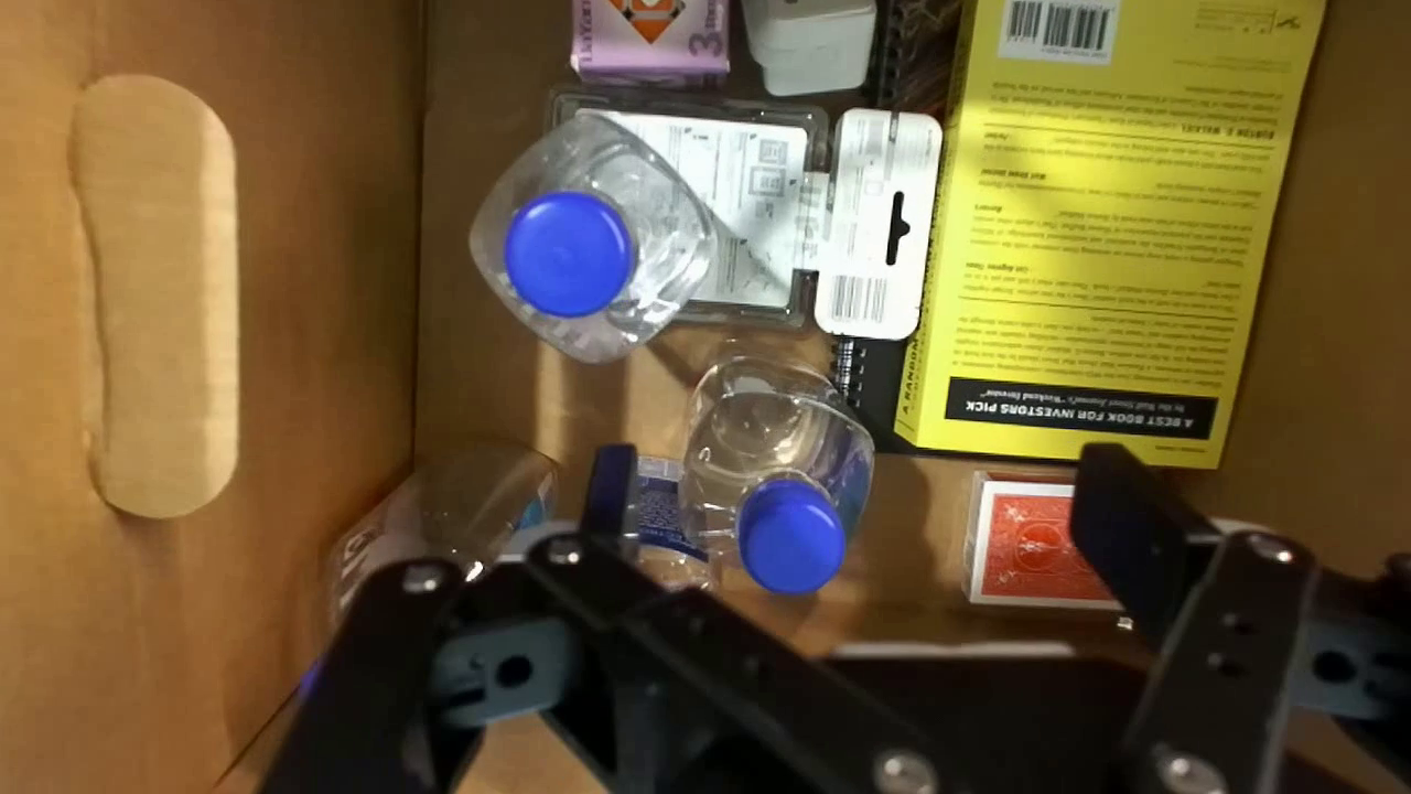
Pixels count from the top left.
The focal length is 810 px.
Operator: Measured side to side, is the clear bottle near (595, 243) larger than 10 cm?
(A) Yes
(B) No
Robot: (B)
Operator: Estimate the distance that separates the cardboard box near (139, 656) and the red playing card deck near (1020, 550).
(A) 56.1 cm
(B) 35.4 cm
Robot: (B)
